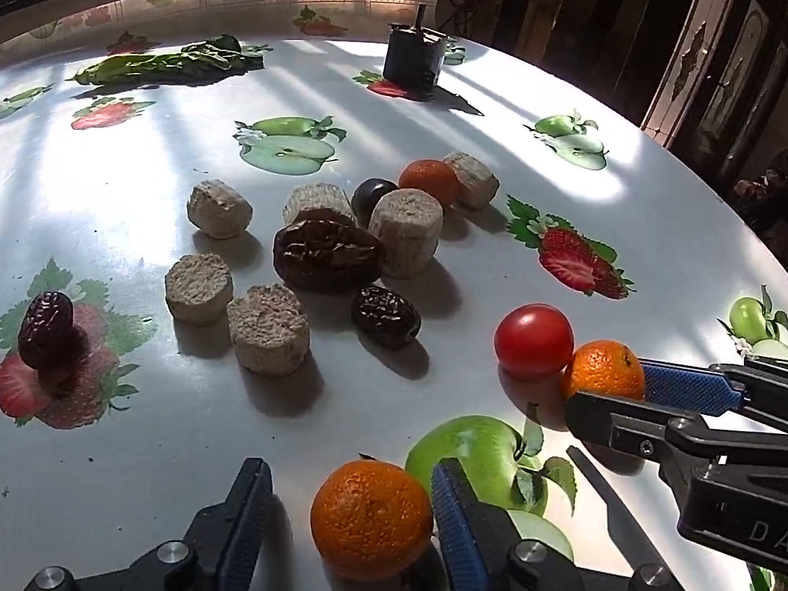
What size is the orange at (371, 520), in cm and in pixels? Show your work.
Actual size ~ 3.1 cm
Opposite edges: (310, 520), (432, 520)
Size in pixels = 432 - 310 = 122 px
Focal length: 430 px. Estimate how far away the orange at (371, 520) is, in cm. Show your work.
Depth = focal length * actual size / size in pixels = 430 * 3.1 / 122 = 10.9 cm
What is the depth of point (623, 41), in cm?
93.5
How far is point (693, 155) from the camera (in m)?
2.153
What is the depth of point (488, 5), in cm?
101.9
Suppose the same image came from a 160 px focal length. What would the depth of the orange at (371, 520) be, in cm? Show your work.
Depth = focal length * actual size / size in pixels = 160 * 3.1 / 122 = 4.1 cm
